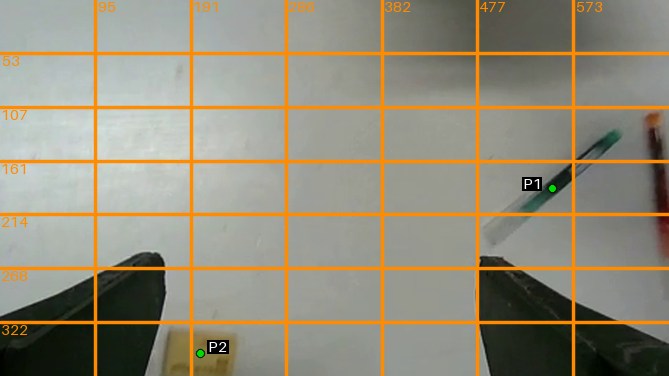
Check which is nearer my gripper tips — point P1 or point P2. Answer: point P2
